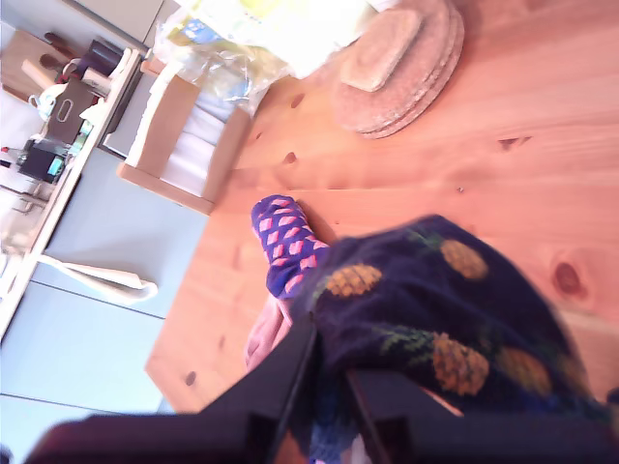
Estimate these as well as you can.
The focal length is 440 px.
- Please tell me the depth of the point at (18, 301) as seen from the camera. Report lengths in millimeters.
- about 1757 mm
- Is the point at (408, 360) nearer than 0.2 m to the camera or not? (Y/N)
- Y
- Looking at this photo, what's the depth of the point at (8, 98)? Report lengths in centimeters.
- about 204.1 cm
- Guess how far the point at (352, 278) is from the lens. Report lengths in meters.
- about 0.120 m
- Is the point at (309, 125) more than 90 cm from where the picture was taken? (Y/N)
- N
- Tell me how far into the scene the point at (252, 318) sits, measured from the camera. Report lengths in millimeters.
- about 595 mm
